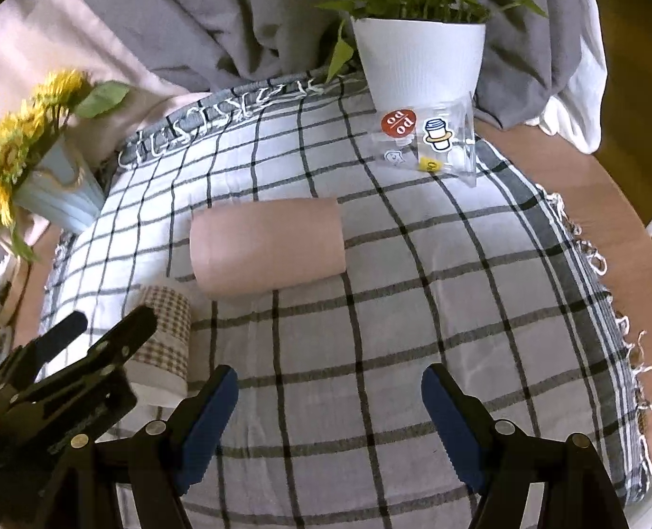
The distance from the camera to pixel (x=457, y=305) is 0.199 m.
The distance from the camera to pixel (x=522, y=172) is 0.243 m.
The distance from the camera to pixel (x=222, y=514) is 0.143 m.
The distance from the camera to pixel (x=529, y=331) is 0.176 m.
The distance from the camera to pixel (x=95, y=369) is 0.088 m.
